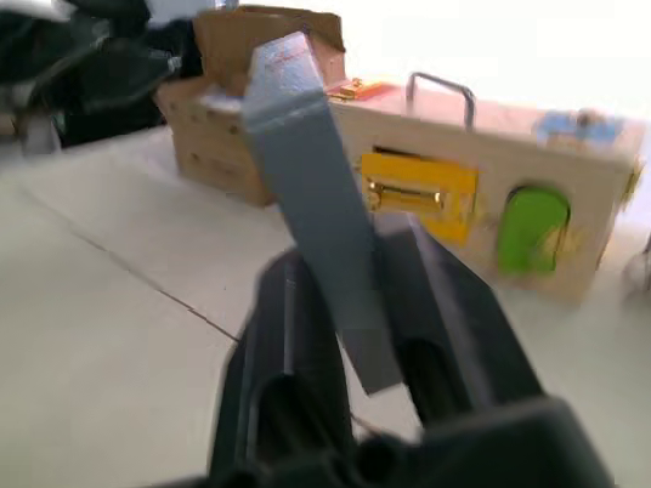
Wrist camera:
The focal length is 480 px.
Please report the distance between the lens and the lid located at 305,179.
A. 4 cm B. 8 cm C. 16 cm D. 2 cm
B
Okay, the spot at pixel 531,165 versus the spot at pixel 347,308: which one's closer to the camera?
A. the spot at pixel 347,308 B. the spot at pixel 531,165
A
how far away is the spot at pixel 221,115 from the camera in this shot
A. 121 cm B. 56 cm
B
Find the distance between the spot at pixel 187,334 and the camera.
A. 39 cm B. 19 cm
A
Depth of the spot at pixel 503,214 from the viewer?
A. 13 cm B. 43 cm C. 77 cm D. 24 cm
B
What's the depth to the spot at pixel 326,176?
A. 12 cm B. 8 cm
B
